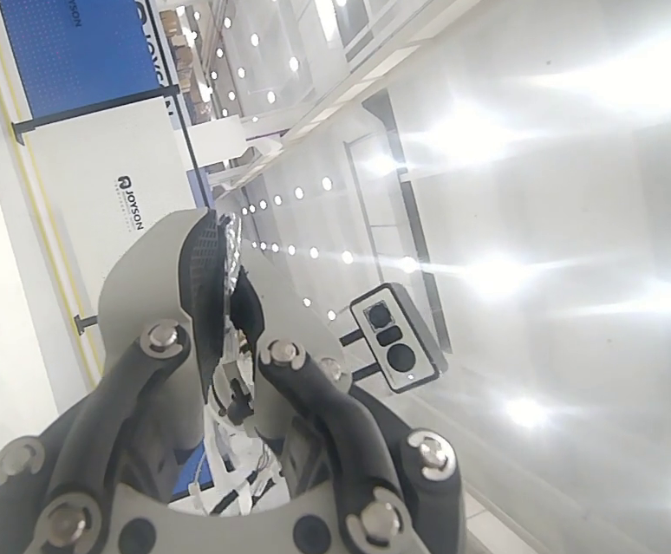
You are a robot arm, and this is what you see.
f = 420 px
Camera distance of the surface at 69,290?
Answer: It's roughly 107.5 in from the lens.
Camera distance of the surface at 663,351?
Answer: It's roughly 141.9 in from the lens.
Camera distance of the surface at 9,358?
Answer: It's roughly 16.6 in from the lens.
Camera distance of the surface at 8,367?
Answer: It's roughly 16.2 in from the lens.
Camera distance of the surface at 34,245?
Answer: It's roughly 96.4 in from the lens.
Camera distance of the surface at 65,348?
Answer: It's roughly 103.0 in from the lens.
